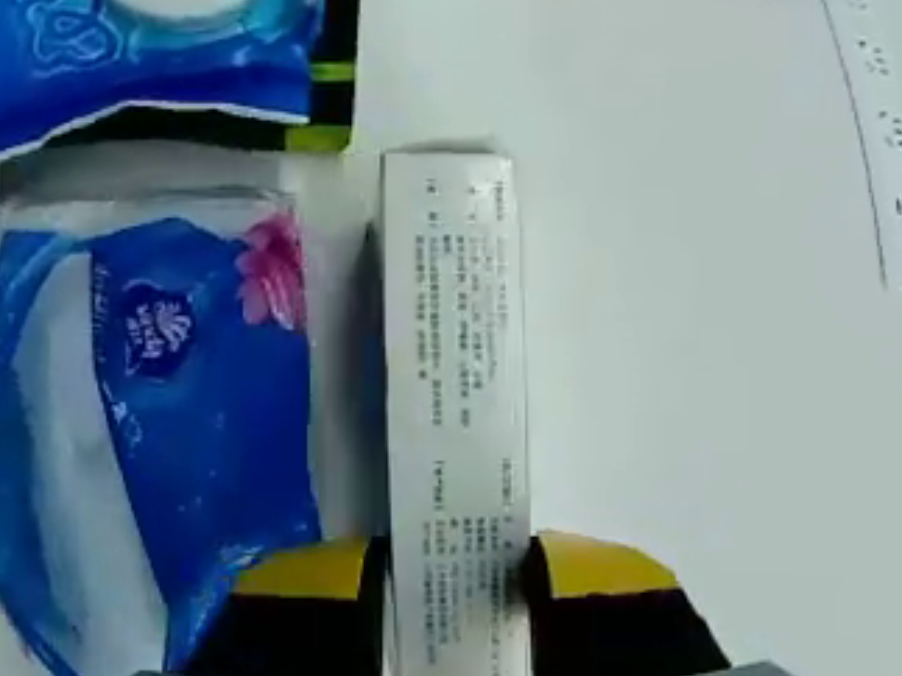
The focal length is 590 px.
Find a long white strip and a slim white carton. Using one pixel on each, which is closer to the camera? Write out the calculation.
Long white strip: pixel (850, 54), depth ≈ 23.7 cm
Slim white carton: pixel (453, 459), depth ≈ 10.9 cm
Depths: 10.9 < 23.7
Closer: slim white carton
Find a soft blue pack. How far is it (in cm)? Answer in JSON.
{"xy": [141, 431], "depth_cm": 9.8}
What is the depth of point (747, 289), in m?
0.201
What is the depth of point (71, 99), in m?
0.123
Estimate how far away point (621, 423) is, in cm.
18.3
